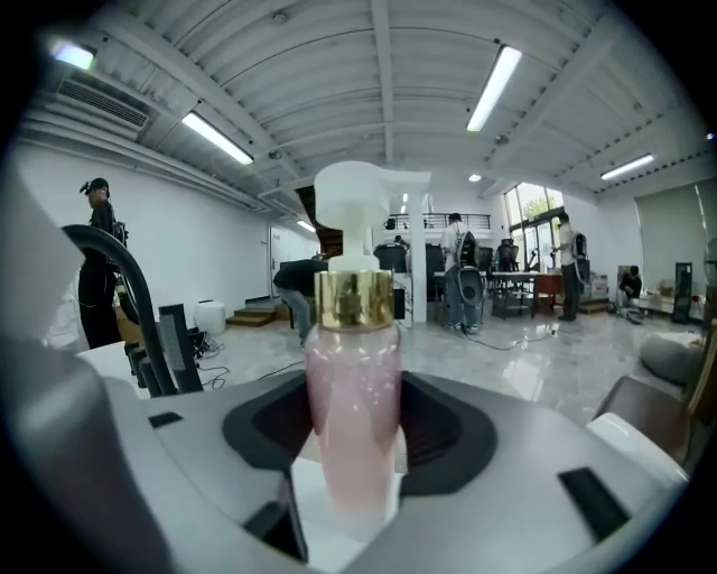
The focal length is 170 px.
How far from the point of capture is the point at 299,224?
16.180 feet

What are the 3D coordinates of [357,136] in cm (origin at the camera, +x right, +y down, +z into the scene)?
(-4.3, -226.9, 204.3)

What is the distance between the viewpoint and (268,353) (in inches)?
67.05

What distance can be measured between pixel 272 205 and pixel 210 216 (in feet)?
4.668

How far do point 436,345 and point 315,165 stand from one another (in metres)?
3.467

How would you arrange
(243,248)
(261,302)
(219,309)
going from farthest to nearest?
(261,302)
(243,248)
(219,309)

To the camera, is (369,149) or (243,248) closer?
(369,149)

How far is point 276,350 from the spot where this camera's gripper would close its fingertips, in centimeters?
207.6

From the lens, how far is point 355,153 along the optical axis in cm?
242.7

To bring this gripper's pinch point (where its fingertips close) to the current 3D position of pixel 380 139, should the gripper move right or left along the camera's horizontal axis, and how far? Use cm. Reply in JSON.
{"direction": "right", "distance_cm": 30.9}

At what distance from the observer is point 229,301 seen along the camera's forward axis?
2987mm

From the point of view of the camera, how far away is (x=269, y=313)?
9.802 feet

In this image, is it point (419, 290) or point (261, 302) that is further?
point (261, 302)

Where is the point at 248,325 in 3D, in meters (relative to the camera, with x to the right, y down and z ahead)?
(-2.026, 0.684, 2.689)

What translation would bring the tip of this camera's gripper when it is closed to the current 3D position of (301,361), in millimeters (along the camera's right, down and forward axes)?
(-581, 686, 1461)

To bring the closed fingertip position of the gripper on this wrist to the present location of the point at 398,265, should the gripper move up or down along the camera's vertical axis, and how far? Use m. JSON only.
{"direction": "up", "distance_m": 0.436}

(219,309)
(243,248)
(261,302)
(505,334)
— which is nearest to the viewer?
(505,334)

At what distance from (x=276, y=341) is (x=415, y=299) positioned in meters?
2.152

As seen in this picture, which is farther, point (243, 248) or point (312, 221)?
point (312, 221)

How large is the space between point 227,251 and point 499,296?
5.460 metres

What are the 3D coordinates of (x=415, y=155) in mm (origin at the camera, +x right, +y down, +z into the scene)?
(955, -2334, 2469)

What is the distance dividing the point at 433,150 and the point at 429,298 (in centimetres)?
260.9

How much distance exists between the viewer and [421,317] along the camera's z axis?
268.4 centimetres

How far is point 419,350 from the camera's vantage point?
5.673 ft

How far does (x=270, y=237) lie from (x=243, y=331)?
9.015ft

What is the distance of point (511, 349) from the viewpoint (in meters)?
1.427

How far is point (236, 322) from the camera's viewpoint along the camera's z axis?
107.46 inches
